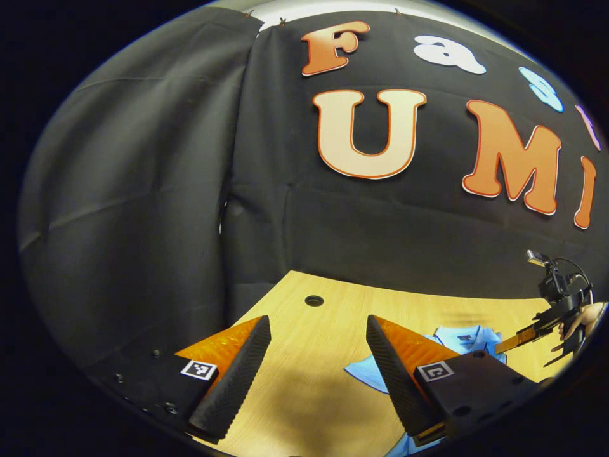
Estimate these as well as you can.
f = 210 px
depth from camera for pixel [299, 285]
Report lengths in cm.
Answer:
approx. 63.7 cm
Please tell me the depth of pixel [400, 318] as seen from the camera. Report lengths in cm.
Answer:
approx. 46.3 cm
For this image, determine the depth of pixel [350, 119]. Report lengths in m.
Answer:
approx. 0.507 m
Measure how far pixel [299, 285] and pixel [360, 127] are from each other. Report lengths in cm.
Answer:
approx. 58.4 cm
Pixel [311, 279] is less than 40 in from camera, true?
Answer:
yes
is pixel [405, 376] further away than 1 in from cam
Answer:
yes
